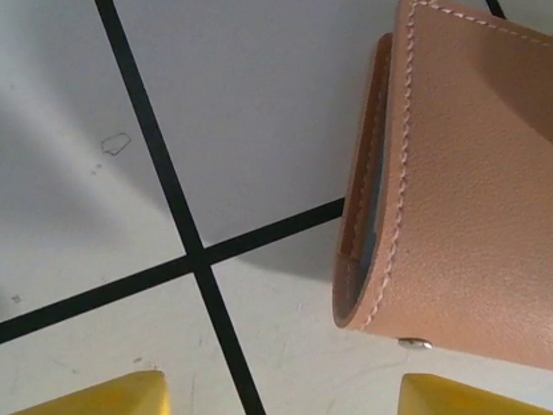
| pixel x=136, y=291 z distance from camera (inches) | 4.3 |
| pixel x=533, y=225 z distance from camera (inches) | 4.1 |
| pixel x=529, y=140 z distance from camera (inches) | 4.3 |
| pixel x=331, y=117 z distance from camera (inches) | 5.0 |
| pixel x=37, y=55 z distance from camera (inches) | 4.5 |
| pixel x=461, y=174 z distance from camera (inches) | 4.1 |
